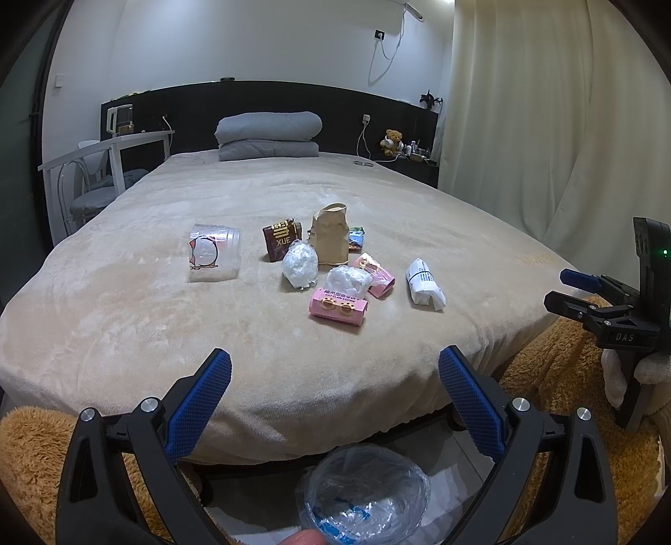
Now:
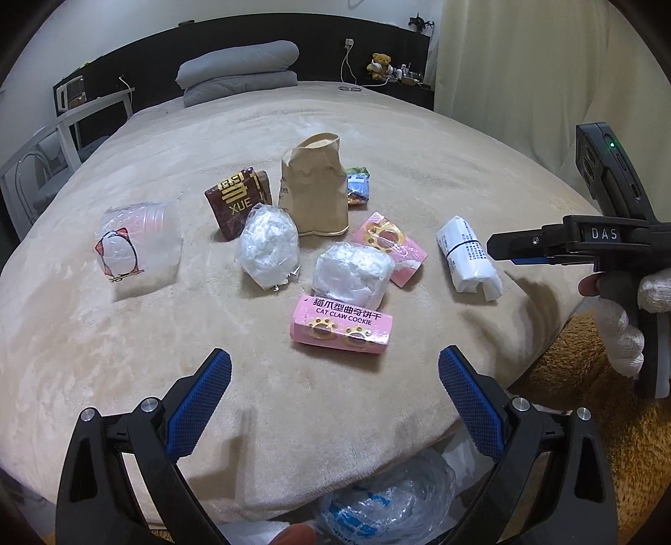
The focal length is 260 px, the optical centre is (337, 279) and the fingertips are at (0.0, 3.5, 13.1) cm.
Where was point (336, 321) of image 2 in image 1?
[336, 299]
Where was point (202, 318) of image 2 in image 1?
[254, 299]
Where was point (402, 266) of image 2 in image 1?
[378, 284]
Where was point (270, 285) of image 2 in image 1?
[299, 285]
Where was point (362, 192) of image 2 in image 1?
[358, 242]
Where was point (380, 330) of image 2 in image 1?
[359, 305]
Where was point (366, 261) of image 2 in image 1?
[355, 273]
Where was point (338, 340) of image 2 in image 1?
[336, 310]
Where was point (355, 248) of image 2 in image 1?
[350, 267]
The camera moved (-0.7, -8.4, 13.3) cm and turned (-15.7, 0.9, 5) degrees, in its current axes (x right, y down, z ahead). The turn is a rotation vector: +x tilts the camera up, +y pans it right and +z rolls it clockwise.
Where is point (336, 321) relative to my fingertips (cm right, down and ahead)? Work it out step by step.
Match in image 1: (336, 299)
Lens distortion: small
With the camera's turn undone = (336, 299) rotated by (15.7, -0.9, -5) degrees = (330, 227)
Parallax in y = 227 - 321 = -94 px
Pixels from centre = 227 - 279 = -52 px
Depth = (focal length × move down - pixels from centre × move ahead) / parallax = (260 × (-8.4) - (-52) × 13.3) / (-94) = (-2184 - (-691.6)) / (-94) = -1492.4 / (-94) = 15.9 cm
Right of the camera = (x - centre x) × depth / focal length = (336 - 337) × 15.9 / 260 = -0.1 cm
Down from the camera = (y - centre y) × depth / focal length = (321 - 279) × 15.9 / 260 = 2.6 cm
Offset = (right, down, depth) - fingertips = (-0.1, 2.6, 15.9) - (0.0, 3.5, 13.1) = (-0.1, -0.9, 2.8) cm
Would closing now pinch that exact spot? no
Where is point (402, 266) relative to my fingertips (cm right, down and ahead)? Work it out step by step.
Match in image 1: (378, 284)
Lens distortion: small
With the camera's turn undone = (378, 284) rotated by (15.7, -0.9, -5) degrees = (372, 208)
Parallax in y = 208 - 266 = -58 px
Pixels from centre = 208 - 279 = -71 px
Depth = (focal length × move down - pixels from centre × move ahead) / parallax = (260 × (-8.4) - (-71) × 13.3) / (-58) = (-2184 - (-944.3)) / (-58) = -1239.7 / (-58) = 21.4 cm
Right of the camera ≈ 5.5 cm
Down from the camera ≈ -1.1 cm
Offset = (right, down, depth) - fingertips = (5.5, -1.1, 21.4) - (0.0, 3.5, 13.1) = (5.5, -4.6, 8.3) cm
Would closing now pinch that exact spot? no
